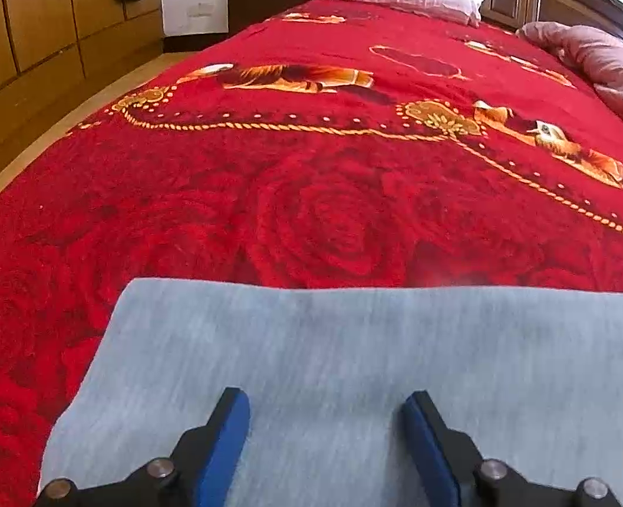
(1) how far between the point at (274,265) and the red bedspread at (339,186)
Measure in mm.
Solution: 68 mm.
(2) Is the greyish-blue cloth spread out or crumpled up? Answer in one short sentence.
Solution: The cloth is spread out mostly flat.
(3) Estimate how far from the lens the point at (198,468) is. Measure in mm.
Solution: 70 mm.
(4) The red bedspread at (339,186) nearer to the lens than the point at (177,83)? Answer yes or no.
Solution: Yes.
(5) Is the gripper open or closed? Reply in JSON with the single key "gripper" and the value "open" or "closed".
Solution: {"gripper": "open"}
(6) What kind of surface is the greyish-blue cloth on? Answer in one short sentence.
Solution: It is on a bed with a red rose-patterned cover.
